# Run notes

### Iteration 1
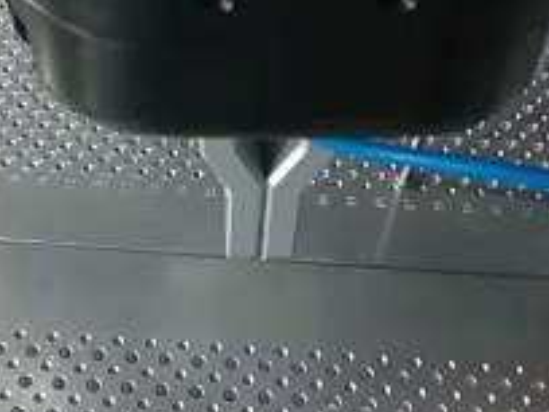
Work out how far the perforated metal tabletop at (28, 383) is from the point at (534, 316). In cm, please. The 3D distance between the perforated metal tabletop at (28, 383) and the point at (534, 316) comes to 31.5 cm.
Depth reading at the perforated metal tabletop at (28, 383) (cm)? The depth of the perforated metal tabletop at (28, 383) is 47.2 cm.

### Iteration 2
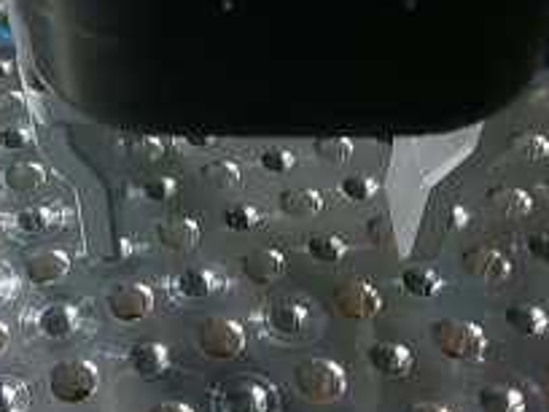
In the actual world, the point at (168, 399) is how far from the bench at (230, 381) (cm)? The 3D distance between the point at (168, 399) and the bench at (230, 381) comes to 1.2 cm.

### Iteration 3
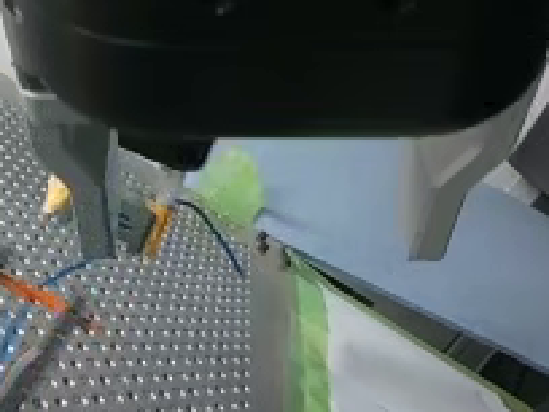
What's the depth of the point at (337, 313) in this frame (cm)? In camera coordinates, the point at (337, 313) has a depth of 83.3 cm.
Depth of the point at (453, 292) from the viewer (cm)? The point at (453, 292) appears at a camera distance of 101.5 cm.
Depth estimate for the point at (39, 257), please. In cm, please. The point at (39, 257) is at a depth of 56.1 cm.

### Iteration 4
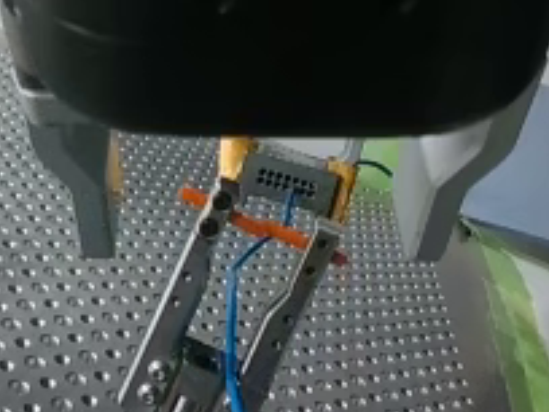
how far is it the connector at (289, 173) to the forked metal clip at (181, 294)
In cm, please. From the connector at (289, 173) to the forked metal clip at (181, 294) it is 19.8 cm.
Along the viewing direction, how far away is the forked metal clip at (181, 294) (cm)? The forked metal clip at (181, 294) has a depth from the camera of 18.6 cm.
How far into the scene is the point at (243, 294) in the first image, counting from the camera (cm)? The distance from the camera to the point at (243, 294) in the first image is 52.2 cm.
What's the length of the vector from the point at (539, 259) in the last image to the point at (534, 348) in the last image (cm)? A string stretched from the point at (539, 259) in the last image to the point at (534, 348) in the last image would measure 23.9 cm.
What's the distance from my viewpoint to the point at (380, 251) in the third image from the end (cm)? The point at (380, 251) in the third image from the end sits 17.3 cm from the camera.
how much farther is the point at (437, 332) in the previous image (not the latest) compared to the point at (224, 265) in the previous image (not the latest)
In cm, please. The point at (437, 332) in the previous image (not the latest) sits deeper in the scene than the point at (224, 265) in the previous image (not the latest), by 20.7 cm.
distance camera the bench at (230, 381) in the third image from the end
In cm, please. The bench at (230, 381) in the third image from the end appears at a camera distance of 15.1 cm.
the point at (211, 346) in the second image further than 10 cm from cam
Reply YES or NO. YES
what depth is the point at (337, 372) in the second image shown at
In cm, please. The depth of the point at (337, 372) in the second image shown is 15.3 cm.
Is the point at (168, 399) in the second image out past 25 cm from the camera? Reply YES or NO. NO
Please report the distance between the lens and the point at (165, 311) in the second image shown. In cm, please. The range from the camera to the point at (165, 311) in the second image shown is 16.1 cm.
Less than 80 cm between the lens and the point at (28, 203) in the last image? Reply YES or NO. YES
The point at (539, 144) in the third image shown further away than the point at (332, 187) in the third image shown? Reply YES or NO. YES
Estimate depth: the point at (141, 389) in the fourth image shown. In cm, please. The camera sees the point at (141, 389) in the fourth image shown at a depth of 19.3 cm.
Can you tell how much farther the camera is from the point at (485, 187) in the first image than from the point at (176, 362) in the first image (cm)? From the camera, the point at (485, 187) in the first image is more distant than the point at (176, 362) in the first image by 11.4 cm.
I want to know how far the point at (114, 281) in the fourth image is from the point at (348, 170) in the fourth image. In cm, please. From the point at (114, 281) in the fourth image to the point at (348, 170) in the fourth image it is 15.6 cm.
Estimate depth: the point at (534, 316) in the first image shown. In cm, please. Measured from the camera, the point at (534, 316) in the first image shown is 53.4 cm away.
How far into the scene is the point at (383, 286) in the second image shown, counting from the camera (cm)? The point at (383, 286) in the second image shown sits 16.7 cm from the camera.
